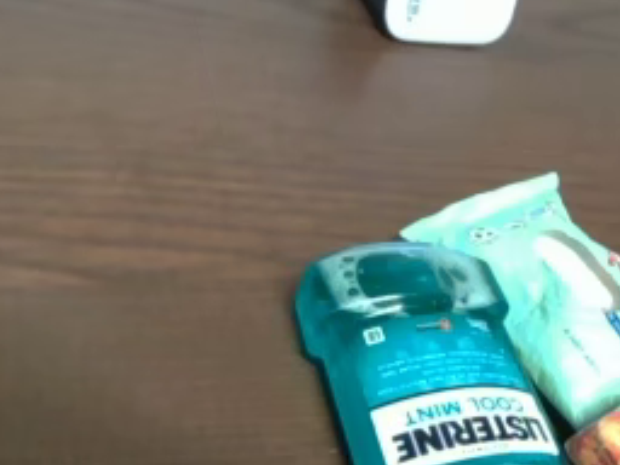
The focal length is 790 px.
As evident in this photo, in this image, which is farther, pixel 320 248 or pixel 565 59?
pixel 565 59

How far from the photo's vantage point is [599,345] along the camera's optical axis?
10.92 inches

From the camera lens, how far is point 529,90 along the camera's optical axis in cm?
47.9

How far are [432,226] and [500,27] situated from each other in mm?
220

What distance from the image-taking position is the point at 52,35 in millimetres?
426

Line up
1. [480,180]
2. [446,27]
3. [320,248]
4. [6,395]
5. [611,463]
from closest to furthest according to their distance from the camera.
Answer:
1. [611,463]
2. [6,395]
3. [320,248]
4. [480,180]
5. [446,27]

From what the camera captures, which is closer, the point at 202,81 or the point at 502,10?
the point at 202,81

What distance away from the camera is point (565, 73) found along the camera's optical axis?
1.657 feet

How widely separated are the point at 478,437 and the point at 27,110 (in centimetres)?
25.9

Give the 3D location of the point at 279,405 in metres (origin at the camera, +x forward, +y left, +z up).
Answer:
(0.271, 0.010, -0.060)

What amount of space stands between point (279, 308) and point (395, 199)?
3.76 inches

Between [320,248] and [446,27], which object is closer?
[320,248]

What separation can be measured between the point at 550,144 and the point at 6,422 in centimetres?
31.7

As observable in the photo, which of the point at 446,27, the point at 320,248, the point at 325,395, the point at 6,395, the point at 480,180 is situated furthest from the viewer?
the point at 446,27

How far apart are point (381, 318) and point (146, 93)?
200 mm

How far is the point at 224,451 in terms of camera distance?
0.25 meters

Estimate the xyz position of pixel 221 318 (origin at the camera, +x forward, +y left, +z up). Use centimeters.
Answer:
(29.7, 3.3, -3.2)

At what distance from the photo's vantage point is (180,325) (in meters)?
0.29

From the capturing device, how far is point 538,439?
0.23 meters

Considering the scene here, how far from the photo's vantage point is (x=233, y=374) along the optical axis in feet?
0.92

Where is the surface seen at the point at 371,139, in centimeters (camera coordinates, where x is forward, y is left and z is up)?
(40.6, -3.2, 4.7)

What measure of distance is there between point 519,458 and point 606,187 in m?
0.23

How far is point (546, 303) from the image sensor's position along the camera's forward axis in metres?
0.29
